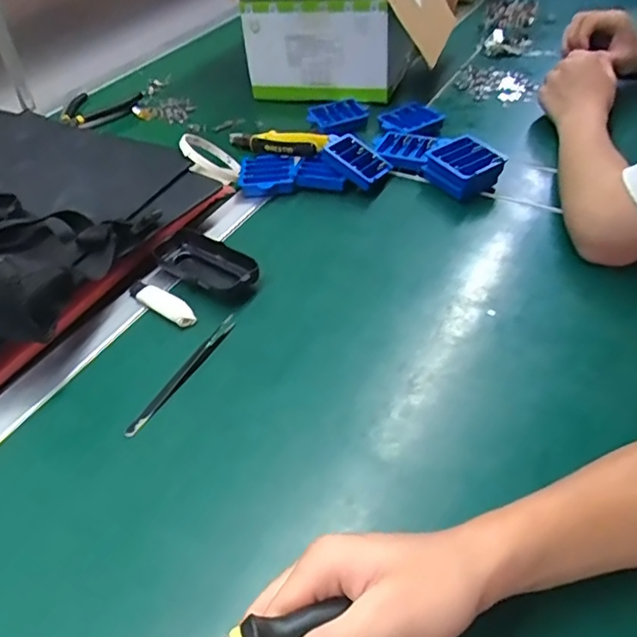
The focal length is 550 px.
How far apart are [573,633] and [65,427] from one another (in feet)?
1.266

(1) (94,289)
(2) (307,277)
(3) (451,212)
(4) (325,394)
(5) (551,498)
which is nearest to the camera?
(5) (551,498)

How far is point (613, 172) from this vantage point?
19.06 inches

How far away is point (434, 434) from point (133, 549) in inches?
8.79

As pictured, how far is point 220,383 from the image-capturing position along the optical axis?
46.3cm

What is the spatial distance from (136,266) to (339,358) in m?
0.215

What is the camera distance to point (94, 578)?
14.23 inches

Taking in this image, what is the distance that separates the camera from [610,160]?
51.6 centimetres

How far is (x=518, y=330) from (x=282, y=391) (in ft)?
0.680

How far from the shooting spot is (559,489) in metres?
0.301

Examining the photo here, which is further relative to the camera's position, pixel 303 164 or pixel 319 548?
pixel 303 164

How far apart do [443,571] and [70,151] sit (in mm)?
632

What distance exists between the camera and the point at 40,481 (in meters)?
0.421

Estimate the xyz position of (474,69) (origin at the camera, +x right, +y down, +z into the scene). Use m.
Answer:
(0.226, -0.362, 0.800)

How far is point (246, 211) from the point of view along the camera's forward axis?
0.649 m

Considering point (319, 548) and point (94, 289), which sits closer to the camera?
point (319, 548)

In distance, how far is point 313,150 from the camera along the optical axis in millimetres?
642

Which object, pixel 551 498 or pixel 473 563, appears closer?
pixel 473 563

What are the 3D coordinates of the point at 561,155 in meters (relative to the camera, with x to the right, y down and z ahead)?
(0.281, -0.189, 0.640)

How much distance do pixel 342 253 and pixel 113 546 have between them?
321 millimetres

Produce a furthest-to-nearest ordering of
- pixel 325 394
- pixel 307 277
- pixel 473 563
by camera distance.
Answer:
pixel 307 277 > pixel 325 394 > pixel 473 563

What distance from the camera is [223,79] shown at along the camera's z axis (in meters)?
0.826

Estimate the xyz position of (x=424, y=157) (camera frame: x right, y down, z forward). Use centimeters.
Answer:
(11.8, -18.0, 61.6)
